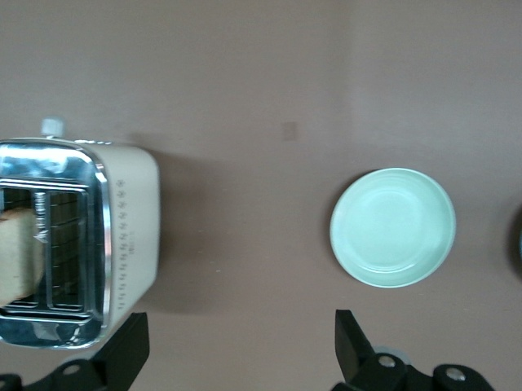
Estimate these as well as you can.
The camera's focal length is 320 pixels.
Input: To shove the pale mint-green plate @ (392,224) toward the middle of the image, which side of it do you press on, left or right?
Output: Right
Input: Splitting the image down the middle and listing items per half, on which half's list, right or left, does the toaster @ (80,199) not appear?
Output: Right
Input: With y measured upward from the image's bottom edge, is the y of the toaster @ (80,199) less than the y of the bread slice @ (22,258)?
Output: No
